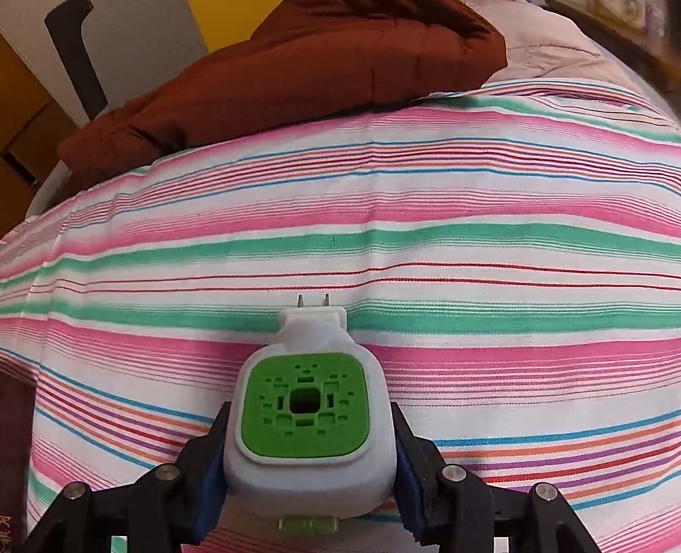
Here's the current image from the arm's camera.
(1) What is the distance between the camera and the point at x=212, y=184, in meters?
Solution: 0.222 meters
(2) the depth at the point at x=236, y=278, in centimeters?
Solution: 17.0 centimeters
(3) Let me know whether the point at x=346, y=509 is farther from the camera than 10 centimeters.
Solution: nope
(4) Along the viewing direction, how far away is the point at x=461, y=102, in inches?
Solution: 8.6 inches
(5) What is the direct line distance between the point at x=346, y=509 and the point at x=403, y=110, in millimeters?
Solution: 245 millimeters
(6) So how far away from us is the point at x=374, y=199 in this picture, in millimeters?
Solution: 179 millimeters
